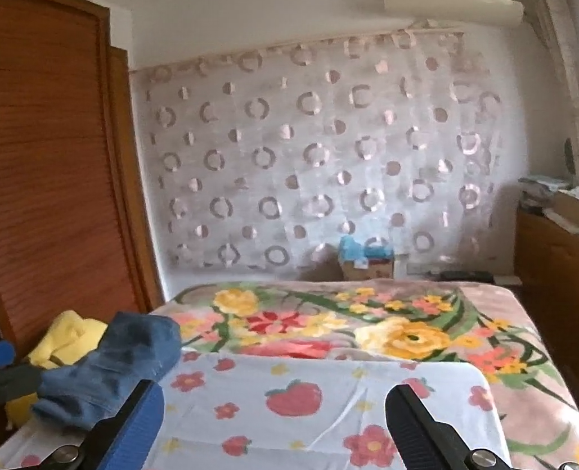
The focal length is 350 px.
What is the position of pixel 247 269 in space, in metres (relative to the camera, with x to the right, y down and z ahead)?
(-0.281, 0.228, 2.323)

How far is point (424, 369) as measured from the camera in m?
0.464

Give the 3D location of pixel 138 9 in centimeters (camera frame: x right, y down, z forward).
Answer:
(-108.6, -177.6, 205.0)

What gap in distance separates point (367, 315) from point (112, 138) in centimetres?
123.0

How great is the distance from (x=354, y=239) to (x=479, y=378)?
5.747 feet

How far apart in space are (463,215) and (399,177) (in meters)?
0.457

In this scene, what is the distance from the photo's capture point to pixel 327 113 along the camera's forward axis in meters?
2.001

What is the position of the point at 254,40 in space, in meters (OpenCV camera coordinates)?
(-0.209, -1.276, 1.987)

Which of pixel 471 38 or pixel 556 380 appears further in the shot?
pixel 471 38

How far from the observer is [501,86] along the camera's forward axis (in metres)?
1.742

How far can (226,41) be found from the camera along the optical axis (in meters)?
2.016

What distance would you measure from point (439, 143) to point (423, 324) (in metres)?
1.230

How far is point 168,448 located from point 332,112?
1970mm

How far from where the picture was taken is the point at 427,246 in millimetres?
2034

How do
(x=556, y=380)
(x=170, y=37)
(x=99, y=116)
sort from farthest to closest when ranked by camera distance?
(x=170, y=37)
(x=99, y=116)
(x=556, y=380)

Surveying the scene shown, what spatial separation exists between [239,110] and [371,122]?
2.641 feet

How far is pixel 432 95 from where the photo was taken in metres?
1.835

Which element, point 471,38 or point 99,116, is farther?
point 471,38

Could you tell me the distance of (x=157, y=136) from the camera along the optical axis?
2.211 m

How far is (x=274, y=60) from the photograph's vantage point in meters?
1.975

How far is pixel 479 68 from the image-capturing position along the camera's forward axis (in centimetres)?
173.9

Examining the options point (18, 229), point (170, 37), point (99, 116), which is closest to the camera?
point (18, 229)
